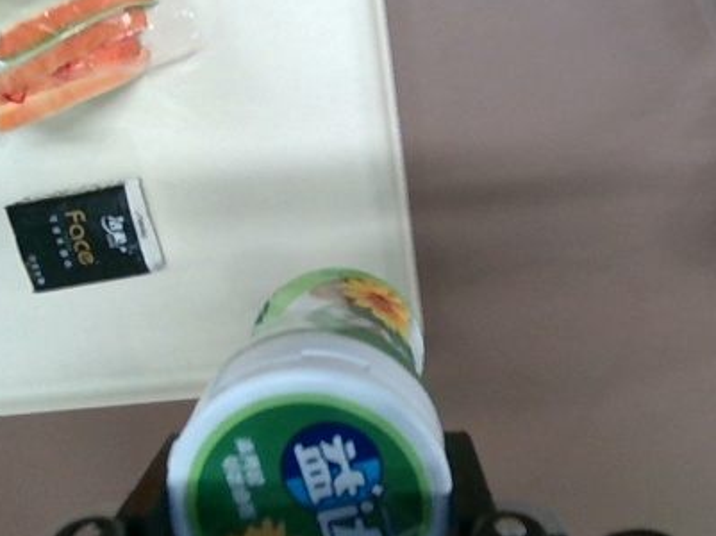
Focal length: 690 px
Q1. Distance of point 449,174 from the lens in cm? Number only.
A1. 39.1

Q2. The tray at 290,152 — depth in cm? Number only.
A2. 39.0

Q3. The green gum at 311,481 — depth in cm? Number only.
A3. 13.2

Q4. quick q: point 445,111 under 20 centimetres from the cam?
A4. No.

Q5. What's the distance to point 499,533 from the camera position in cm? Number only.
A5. 10.6

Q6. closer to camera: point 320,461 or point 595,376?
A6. point 320,461

